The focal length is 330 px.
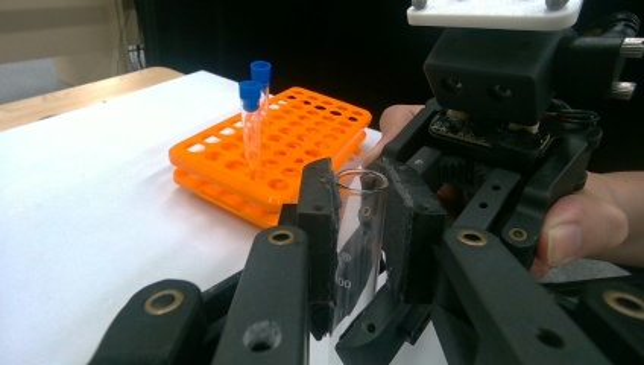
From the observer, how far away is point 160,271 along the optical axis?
0.812 ft

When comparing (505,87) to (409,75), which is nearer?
(505,87)

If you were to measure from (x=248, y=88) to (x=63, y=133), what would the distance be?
0.26 m

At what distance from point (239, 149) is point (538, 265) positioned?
0.847ft

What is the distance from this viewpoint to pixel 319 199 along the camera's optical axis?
0.09 metres

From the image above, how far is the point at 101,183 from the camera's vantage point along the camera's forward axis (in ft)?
1.02

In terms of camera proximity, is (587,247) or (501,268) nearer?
(501,268)

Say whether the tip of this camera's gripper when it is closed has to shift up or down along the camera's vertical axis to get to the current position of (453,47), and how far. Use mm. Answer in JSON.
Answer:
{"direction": "up", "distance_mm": 51}

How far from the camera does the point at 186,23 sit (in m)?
1.29

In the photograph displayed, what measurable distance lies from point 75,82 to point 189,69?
91.8 centimetres

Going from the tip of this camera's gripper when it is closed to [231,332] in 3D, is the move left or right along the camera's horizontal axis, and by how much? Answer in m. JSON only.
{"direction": "left", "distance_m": 0.023}

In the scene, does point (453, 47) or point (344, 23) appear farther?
point (344, 23)

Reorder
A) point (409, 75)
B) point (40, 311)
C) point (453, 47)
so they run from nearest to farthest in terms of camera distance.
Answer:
point (453, 47), point (40, 311), point (409, 75)

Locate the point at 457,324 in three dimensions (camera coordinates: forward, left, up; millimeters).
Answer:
(70, -29, -30)

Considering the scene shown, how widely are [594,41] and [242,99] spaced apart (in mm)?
206

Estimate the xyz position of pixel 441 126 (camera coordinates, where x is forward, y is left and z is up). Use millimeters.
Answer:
(146, -53, 25)

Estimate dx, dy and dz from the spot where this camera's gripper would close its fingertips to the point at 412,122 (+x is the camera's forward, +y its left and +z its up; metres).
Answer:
(0.048, -0.034, 0.031)

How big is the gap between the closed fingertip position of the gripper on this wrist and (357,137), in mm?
302

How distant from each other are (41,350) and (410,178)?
0.23 m

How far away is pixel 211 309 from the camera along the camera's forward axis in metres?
0.07

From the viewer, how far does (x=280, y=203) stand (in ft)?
0.87

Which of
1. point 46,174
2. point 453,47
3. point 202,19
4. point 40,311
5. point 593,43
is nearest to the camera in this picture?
point 593,43

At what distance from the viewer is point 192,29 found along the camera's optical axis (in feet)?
4.29

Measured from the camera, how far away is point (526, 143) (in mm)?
123

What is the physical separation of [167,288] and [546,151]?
134 mm

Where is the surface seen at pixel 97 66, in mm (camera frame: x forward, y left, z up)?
(1640, 1122, 584)

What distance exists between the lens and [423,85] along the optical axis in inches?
38.05
